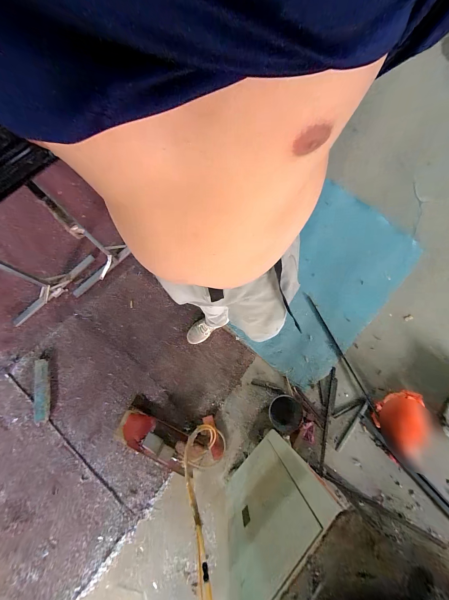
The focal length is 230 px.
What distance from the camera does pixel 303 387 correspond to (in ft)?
4.414

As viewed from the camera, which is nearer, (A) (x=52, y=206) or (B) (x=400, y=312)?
(A) (x=52, y=206)

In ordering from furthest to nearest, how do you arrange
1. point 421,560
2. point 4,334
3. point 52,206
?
point 4,334
point 421,560
point 52,206

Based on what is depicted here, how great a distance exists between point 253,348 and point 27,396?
4.398 ft

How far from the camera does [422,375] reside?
1.427 m

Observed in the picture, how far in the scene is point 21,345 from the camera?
1.430 meters

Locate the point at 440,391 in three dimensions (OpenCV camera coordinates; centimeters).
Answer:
(125.6, 53.1, 136.6)

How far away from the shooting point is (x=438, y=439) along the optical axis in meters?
1.221

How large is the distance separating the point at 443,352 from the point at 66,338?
2.358 m

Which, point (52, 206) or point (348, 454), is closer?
point (52, 206)

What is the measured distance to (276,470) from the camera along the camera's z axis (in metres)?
0.875

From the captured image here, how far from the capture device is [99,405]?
4.344 ft

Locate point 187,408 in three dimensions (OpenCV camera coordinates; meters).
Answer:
(-0.207, 0.598, 1.295)

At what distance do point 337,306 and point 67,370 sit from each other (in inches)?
66.11

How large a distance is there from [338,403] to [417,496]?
58.9 centimetres

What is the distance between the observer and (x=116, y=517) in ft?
3.940

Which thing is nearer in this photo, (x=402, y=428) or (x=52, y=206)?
(x=52, y=206)

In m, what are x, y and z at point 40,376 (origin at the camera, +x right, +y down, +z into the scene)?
(-1.072, 0.445, 1.366)

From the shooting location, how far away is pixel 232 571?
657 mm

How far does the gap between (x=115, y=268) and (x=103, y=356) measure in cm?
55.5

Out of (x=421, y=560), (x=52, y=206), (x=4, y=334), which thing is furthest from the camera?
(x=4, y=334)

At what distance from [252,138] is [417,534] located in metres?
1.913

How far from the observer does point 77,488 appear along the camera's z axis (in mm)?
1232
